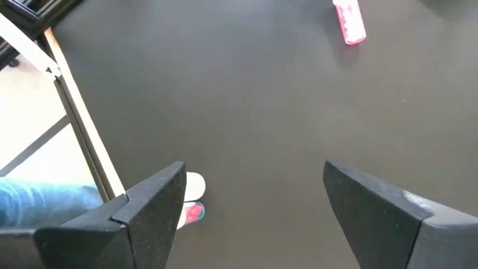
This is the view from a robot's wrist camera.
**What's the distance between the gripper's fingertips and the pink bottle?**
25.9 centimeters in a straight line.

